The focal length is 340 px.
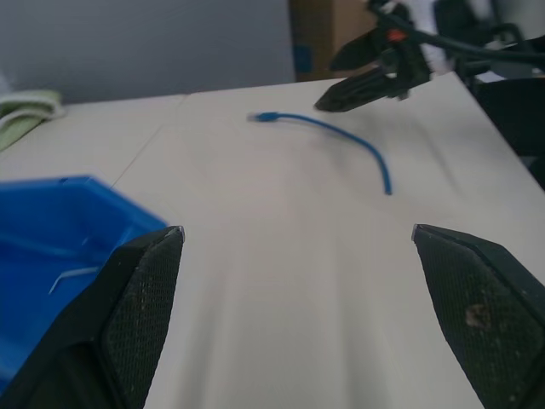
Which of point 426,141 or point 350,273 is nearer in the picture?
point 350,273

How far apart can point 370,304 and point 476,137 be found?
0.23 meters

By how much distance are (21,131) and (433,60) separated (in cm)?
58.8

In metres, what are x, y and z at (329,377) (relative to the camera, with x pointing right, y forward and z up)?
(0.030, 0.177, -0.091)

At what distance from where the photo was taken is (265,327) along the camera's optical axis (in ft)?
0.67

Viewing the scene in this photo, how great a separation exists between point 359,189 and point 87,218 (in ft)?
0.70

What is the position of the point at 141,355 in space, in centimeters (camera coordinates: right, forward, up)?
(-2.7, 6.8, -3.1)

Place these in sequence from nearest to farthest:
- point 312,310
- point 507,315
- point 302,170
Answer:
point 507,315, point 312,310, point 302,170

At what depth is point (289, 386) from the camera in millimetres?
176

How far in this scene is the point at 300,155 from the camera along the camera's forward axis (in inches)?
13.58

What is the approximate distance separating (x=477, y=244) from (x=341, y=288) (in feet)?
0.49

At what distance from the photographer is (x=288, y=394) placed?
0.567 ft

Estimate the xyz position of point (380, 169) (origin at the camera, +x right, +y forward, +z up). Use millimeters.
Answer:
(100, 309, 34)

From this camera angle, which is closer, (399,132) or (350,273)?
(350,273)

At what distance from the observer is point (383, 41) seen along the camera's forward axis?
0.837 ft

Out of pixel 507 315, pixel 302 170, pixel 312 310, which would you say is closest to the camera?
pixel 507 315

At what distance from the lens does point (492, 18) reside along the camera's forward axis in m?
0.24

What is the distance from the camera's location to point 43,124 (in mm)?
559

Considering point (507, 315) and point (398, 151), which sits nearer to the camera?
point (507, 315)

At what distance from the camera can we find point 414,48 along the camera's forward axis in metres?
0.24

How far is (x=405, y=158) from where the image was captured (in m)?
0.31

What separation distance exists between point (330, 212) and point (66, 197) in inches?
7.45

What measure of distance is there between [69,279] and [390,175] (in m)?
0.27
